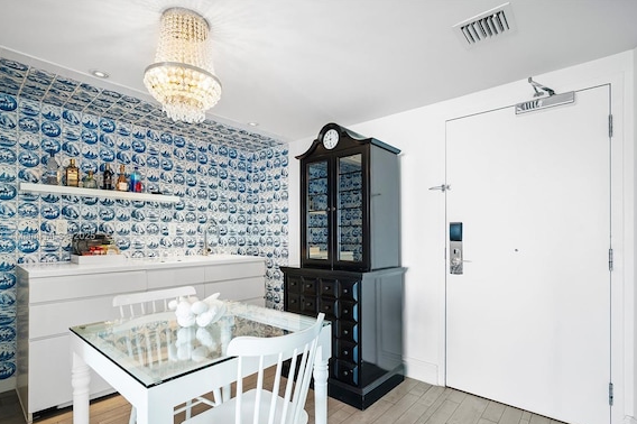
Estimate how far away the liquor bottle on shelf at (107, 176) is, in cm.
306.4
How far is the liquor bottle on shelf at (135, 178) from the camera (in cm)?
322.9
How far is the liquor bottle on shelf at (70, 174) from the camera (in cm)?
285.7
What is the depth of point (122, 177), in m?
3.133
